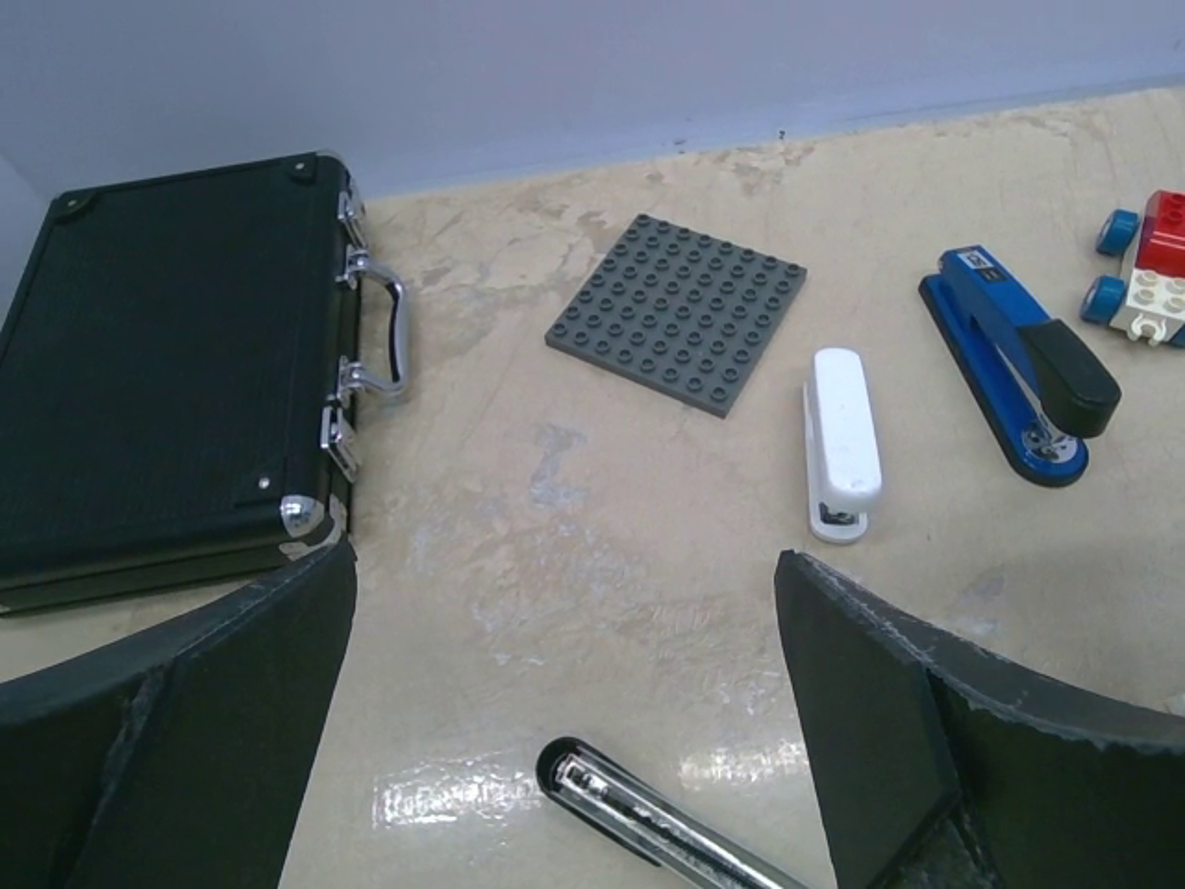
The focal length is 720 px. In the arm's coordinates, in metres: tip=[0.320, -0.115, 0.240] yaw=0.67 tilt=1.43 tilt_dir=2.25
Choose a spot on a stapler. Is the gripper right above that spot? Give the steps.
Stapler: at (1047, 397)
Spot straight below the gripper: (631, 768)
Offset right in the image ≈ 0.222 m
Offset up in the image ≈ 0.162 m
Image right, in the arm's axes = (cos(yaw), sin(yaw)) = (cos(0.67), sin(0.67)) = (0.784, 0.621)
Image up, in the arm's axes = (-sin(yaw), cos(yaw)) = (-0.621, 0.784)
Move = offset right × image right + offset up × image up = 0.222 × (0.784, 0.621) + 0.162 × (-0.621, 0.784) = (0.073, 0.265) m
Goal = tip + move = (0.320, -0.115) + (0.073, 0.265) = (0.393, 0.150) m
Distance to move = √(0.073² + 0.265²) = 0.275 m
Lined up (within 0.02 m)? 0.275 ≥ 0.02, so no
